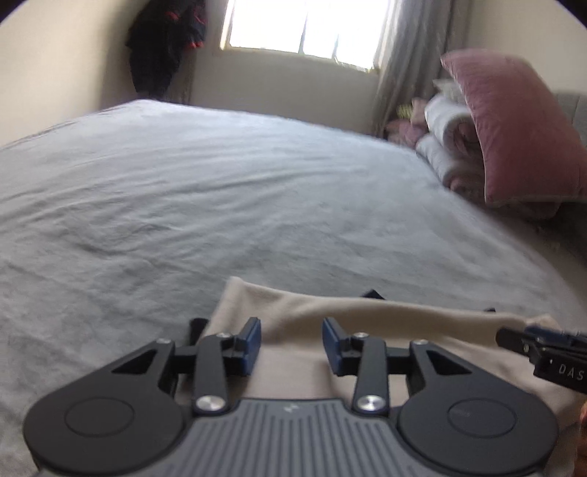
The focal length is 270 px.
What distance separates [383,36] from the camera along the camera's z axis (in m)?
1.62

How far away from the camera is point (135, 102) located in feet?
3.62

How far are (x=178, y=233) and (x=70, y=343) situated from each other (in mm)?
157

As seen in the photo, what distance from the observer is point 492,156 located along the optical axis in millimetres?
520

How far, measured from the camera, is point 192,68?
181.8 centimetres

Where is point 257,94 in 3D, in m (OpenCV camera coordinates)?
(-0.277, -1.350, 1.960)

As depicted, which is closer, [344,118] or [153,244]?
[153,244]

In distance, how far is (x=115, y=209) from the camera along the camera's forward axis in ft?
0.92

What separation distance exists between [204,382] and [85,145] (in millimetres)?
707

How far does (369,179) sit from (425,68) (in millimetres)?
1849

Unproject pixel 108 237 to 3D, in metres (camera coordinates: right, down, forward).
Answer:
(-0.187, -0.022, 0.236)

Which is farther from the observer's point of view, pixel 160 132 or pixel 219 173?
pixel 160 132

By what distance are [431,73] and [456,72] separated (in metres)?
1.34

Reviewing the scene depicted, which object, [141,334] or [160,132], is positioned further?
[160,132]

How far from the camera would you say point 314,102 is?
195.6 cm

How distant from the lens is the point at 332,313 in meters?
0.18

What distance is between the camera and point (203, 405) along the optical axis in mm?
60

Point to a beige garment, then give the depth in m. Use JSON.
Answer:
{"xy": [367, 319], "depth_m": 0.182}

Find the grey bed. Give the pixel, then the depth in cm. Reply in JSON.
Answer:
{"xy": [219, 205], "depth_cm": 33.2}
